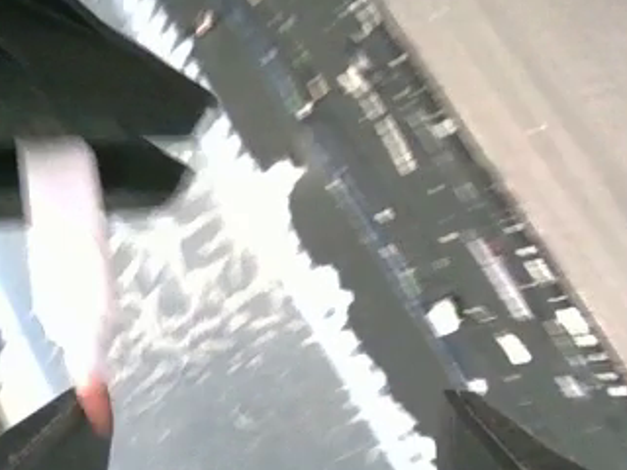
what depth is the point at (275, 183) at
A rough figure will do. -> Roughly 16 in.
what depth is the point at (426, 185) at
A rough figure will do. -> Roughly 13 in.
what depth is the point at (524, 104) at
A rough figure will do. -> Roughly 12 in.
what depth is the point at (202, 400) at
A rough figure will do. -> Roughly 19 in.
what depth is the point at (349, 308) at
A rough figure will do. -> Roughly 15 in.
what depth is the point at (561, 306) at
A rough figure will do. -> Roughly 12 in.
Guess how far the point at (555, 151) is from the lens. A rough figure will do. -> About 11 in from the camera.
